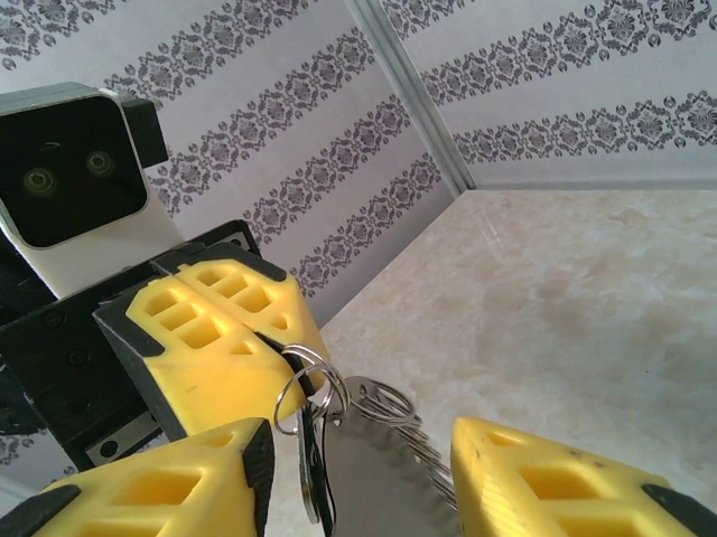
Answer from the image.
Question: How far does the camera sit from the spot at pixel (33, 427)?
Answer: 264mm

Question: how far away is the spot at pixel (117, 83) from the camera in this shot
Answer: 633mm

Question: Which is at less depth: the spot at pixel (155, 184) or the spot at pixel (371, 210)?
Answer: the spot at pixel (155, 184)

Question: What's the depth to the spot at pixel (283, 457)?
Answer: 582mm

